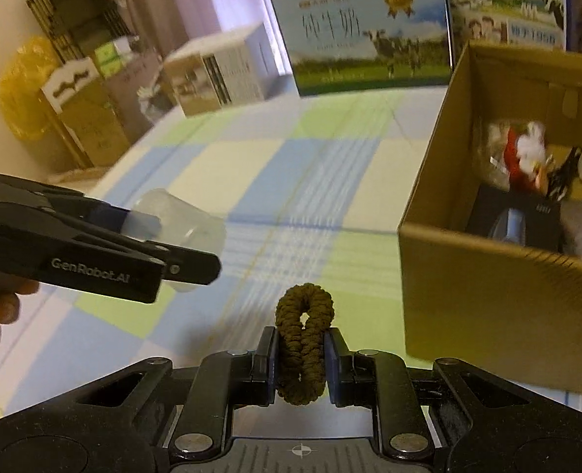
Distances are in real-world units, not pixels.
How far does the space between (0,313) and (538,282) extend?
0.874 feet

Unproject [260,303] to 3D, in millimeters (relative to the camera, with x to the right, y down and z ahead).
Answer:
(-28, 60, 330)

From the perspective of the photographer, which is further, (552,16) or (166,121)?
(166,121)

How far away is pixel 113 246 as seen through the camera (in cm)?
14.4

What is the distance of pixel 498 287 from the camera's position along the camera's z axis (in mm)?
160

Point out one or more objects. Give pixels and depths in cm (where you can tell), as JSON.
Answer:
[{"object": "open cardboard box", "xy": [522, 281], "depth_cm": 14.9}, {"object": "brown braided hair tie", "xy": [304, 343]}]

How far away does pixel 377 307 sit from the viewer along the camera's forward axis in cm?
29.2

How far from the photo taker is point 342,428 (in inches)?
8.92

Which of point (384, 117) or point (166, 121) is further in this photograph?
point (166, 121)

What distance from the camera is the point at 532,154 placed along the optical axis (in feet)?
0.934

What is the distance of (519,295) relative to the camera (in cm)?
15.6

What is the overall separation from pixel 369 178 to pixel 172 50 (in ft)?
5.664

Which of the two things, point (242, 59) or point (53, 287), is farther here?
point (242, 59)

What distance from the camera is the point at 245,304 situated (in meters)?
0.334

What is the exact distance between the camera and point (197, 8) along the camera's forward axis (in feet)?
4.874

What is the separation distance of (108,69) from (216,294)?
4.839 ft

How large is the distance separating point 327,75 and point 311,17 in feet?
0.357

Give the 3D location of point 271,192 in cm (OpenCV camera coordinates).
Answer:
(-2.4, -5.4, 45.0)
